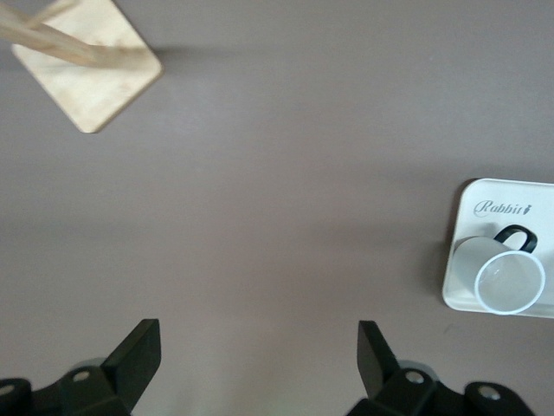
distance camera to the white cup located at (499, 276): 54 cm.
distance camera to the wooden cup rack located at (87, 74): 49 cm.
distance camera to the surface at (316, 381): 60 cm.
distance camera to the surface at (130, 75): 49 cm.
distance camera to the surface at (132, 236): 55 cm.
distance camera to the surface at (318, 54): 49 cm.
